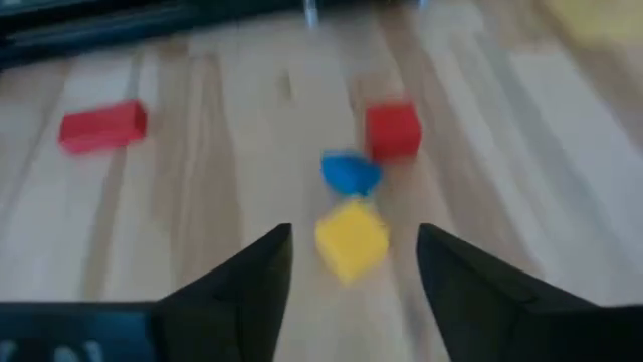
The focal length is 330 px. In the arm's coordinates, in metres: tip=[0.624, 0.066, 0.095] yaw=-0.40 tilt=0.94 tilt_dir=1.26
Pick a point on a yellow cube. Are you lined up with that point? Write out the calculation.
Yellow cube: at (351, 239)
Spot straight below the gripper: (363, 300)
Error right in the picture ≈ -0.003 m
Error up in the picture ≈ 0.024 m
Picture right, in the arm's axes = (cos(yaw), sin(yaw)) = (cos(-0.40), sin(-0.40)) = (0.921, -0.389)
Picture up, in the arm's axes = (-sin(yaw), cos(yaw)) = (0.389, 0.921)
Move = error right * picture right + error up * picture up = -0.003 * (0.921, -0.389) + 0.024 * (0.389, 0.921) = (0.007, 0.023) m
New position = tip + move = (0.624, 0.066) + (0.007, 0.023) = (0.631, 0.089) m
Length of the move = sqrt(0.007^2 + 0.023^2) = 0.024 m
Lined up (within 0.02 m)? 0.024 >= 0.02, so no
